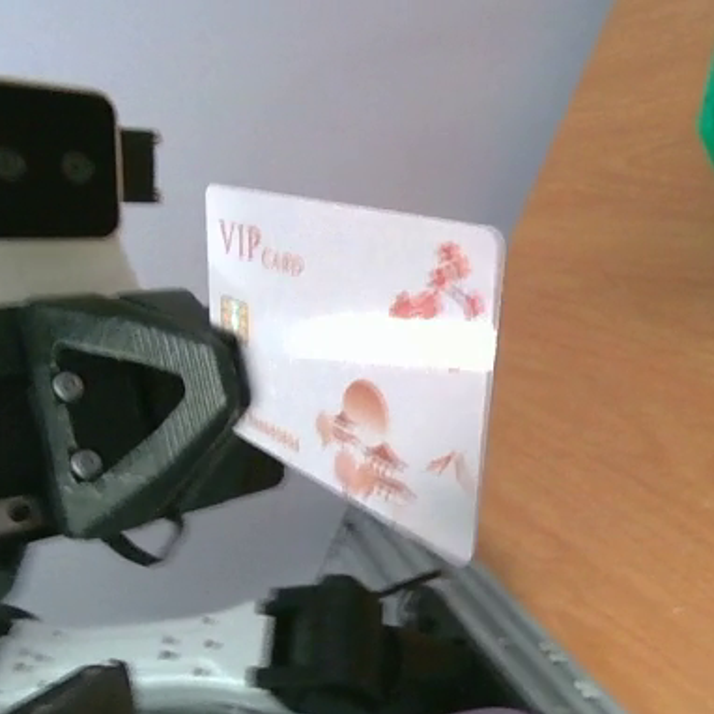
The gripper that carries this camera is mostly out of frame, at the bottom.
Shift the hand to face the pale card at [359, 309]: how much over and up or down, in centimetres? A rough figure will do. left 2 cm, up 4 cm
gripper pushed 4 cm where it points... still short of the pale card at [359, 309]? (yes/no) yes
